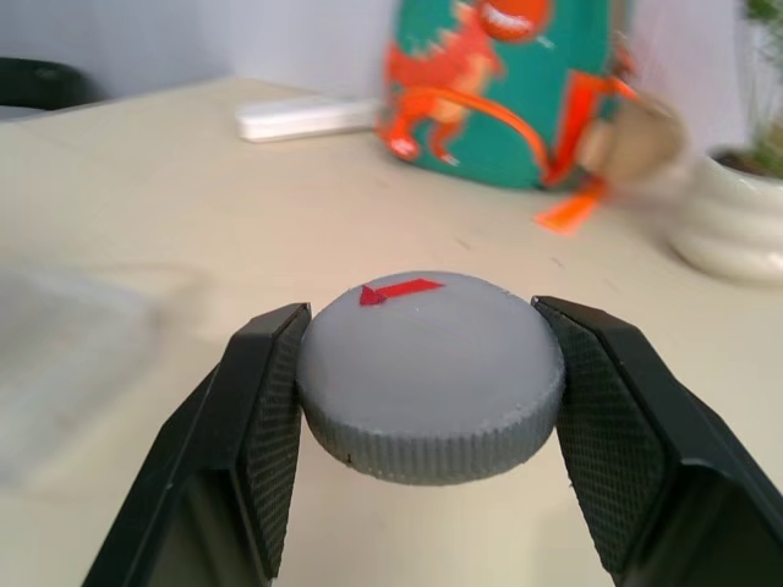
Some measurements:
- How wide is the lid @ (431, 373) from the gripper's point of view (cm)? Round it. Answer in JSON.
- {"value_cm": 5}
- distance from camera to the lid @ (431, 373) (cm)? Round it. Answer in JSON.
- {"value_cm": 8}
